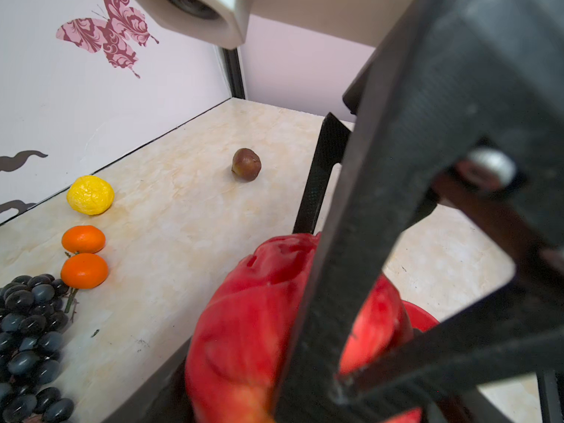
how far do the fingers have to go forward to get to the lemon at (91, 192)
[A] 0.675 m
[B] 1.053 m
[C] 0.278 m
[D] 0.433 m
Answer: C
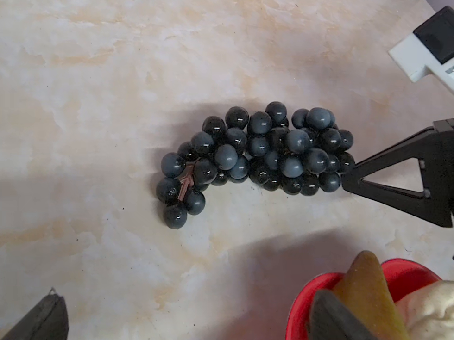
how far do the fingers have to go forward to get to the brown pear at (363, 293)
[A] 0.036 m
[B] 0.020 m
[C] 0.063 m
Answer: C
